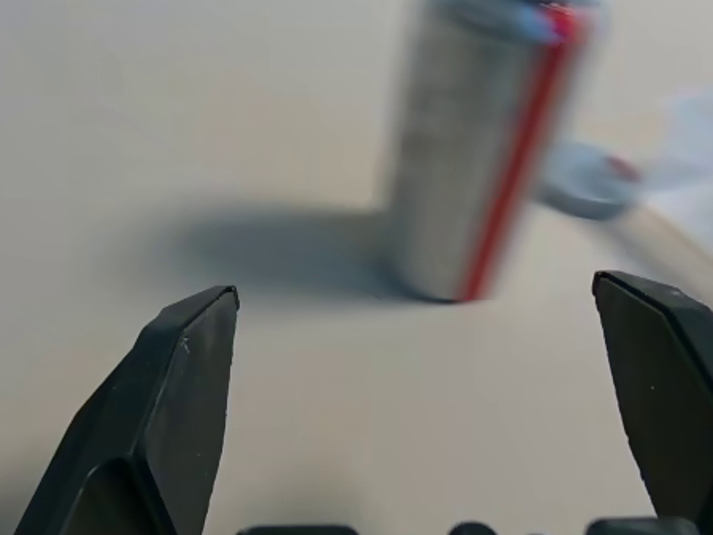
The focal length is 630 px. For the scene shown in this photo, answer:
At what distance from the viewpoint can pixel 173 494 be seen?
84mm

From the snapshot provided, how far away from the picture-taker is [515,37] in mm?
151

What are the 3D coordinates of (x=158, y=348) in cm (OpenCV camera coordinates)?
(-3.0, 1.2, 9.6)

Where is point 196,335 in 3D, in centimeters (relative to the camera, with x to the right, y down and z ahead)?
(-2.6, 1.1, 10.4)

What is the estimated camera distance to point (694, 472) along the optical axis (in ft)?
0.278

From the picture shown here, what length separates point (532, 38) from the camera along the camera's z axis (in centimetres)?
15.1

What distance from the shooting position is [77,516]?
70 millimetres

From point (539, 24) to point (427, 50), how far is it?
0.100 ft

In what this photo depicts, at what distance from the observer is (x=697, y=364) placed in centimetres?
8.7

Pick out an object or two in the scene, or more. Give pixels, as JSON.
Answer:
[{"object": "bottle", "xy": [501, 110]}]

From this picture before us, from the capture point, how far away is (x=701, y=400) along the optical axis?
0.277 feet

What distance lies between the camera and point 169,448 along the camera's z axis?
8.6 cm
